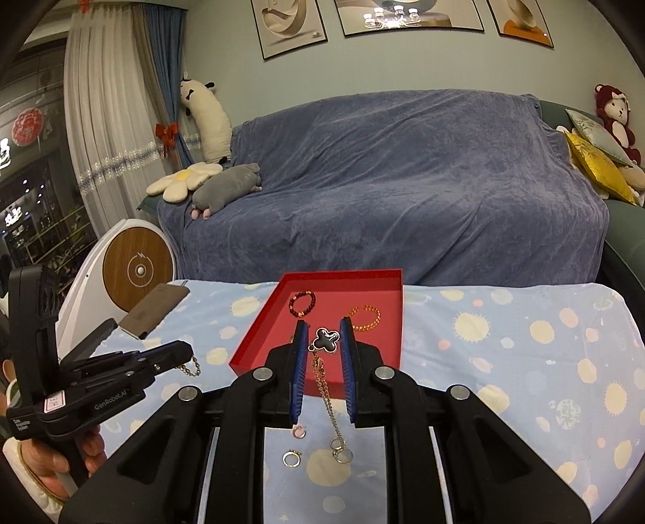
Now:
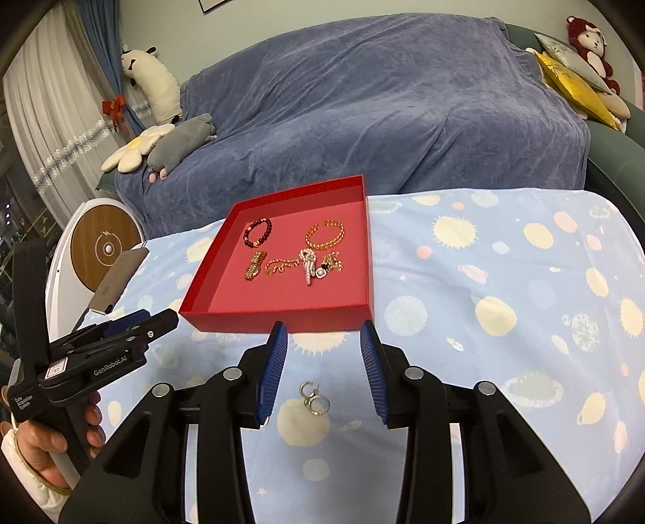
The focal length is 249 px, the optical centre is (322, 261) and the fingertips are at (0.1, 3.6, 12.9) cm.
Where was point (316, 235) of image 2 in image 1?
[355, 317]
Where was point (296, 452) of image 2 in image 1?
[320, 490]
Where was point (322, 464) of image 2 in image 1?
[340, 501]
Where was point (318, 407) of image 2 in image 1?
[342, 457]
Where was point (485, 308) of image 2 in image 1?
[485, 394]
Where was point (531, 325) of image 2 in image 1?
[522, 408]
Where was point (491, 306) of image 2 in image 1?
[490, 393]
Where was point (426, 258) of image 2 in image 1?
[445, 349]
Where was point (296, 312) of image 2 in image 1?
[337, 384]
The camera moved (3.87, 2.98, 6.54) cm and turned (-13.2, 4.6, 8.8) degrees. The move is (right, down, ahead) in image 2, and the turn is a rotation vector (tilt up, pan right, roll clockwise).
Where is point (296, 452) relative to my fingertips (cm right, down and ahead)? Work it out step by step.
Match in image 1: (320, 490)
Lens distortion: too large to triangulate
Depth by eye: about 17.7 cm
Right of the camera: about -2.4 cm
Down from the camera: about 17.5 cm
Offset = (right, down, depth) - fingertips = (-2.4, 17.5, 17.7) - (0.1, 3.6, 12.9) = (-2.5, 13.9, 4.8) cm
Would the fingertips close on that exact spot? no
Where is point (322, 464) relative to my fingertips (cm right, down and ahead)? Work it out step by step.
Match in image 1: (340, 501)
Lens distortion: too large to triangulate
Depth by eye: about 16.5 cm
Right of the camera: about 0.0 cm
Down from the camera: about 17.9 cm
Offset = (right, down, depth) - fingertips = (0.0, 17.9, 16.5) - (0.1, 3.6, 12.9) = (-0.1, 14.3, 3.6) cm
Would the fingertips close on that exact spot? no
